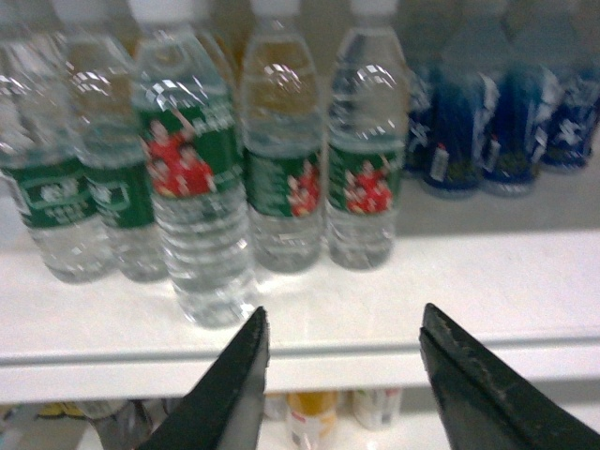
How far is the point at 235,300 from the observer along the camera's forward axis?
0.932ft

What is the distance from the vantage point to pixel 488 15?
374mm

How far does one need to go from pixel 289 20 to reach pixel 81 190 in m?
0.210

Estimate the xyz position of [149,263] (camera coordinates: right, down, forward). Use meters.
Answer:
(-0.139, 0.026, 0.328)

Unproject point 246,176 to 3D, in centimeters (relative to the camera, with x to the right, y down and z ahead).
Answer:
(-5.1, -4.8, 30.6)

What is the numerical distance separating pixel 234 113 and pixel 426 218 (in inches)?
10.91

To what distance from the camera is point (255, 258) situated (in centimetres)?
35.7

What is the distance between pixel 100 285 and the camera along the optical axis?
33.4 cm

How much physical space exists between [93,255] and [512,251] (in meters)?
0.397

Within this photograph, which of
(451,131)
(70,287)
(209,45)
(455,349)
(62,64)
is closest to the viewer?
(455,349)

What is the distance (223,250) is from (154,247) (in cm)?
9.9

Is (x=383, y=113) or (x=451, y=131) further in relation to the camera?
(x=451, y=131)

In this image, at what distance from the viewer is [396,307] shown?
0.310 meters

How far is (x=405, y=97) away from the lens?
283 millimetres

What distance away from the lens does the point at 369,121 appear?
0.277 m

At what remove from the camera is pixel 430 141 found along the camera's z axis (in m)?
0.464

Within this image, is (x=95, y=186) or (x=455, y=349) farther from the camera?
(x=95, y=186)

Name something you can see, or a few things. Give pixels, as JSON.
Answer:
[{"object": "water bottle", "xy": [198, 179]}]
